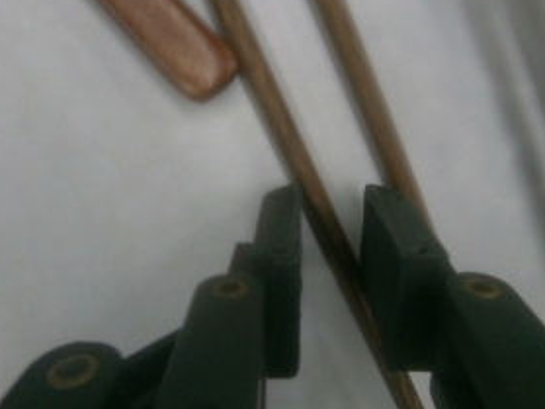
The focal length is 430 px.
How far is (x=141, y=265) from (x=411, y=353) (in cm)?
6.8

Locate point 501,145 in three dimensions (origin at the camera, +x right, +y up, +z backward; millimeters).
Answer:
(63, 16, -113)

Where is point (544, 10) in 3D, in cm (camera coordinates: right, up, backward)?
(7.5, 5.4, -11.1)

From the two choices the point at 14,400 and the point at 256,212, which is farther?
the point at 256,212

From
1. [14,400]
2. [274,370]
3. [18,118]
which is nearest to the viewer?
[14,400]

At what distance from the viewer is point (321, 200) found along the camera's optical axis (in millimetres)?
108

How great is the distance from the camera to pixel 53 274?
107 mm

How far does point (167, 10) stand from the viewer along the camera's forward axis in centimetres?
9.7

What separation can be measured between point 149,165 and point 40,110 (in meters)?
0.029

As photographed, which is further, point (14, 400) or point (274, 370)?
point (274, 370)

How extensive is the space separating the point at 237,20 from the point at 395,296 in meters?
0.075

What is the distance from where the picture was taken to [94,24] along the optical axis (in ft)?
0.339

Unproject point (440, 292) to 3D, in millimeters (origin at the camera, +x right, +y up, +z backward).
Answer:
(27, -14, -68)

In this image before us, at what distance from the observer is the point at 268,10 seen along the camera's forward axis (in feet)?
0.348

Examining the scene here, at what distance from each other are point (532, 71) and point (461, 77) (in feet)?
0.068

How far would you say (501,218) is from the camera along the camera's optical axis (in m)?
0.115

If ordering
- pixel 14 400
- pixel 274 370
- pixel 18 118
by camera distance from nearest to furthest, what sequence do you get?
1. pixel 14 400
2. pixel 274 370
3. pixel 18 118

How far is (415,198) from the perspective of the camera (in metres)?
0.111

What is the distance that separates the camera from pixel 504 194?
0.115 m

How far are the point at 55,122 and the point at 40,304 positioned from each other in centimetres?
4.5

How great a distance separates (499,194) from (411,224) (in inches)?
2.09

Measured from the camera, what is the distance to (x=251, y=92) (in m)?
0.107
